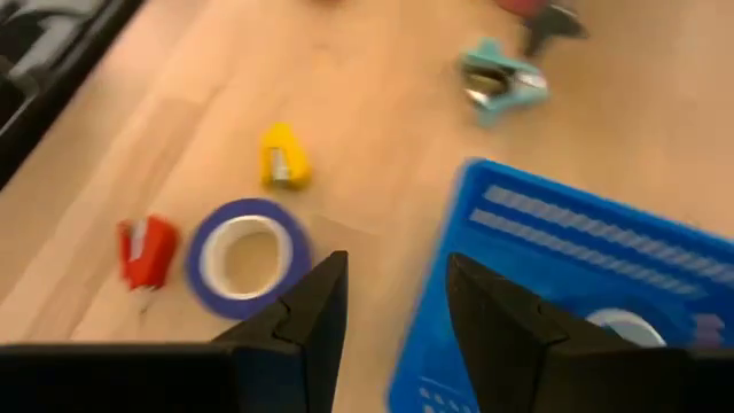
In the picture, is moving to the blue basket seen at (602, 257) from the centre a move away from or towards the left edge?
(a) away from
(b) towards
Answer:
(a)
If an object sitting exactly at the photo's centre swapped places with the blue tape roll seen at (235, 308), which way would the blue tape roll move, left or right?
(a) left
(b) right
Answer:
(b)
With the least rotation, the arm should get the blue tape roll off the edge of the image. Should the camera yaw left or right?
(a) right
(b) left
Answer:
(a)
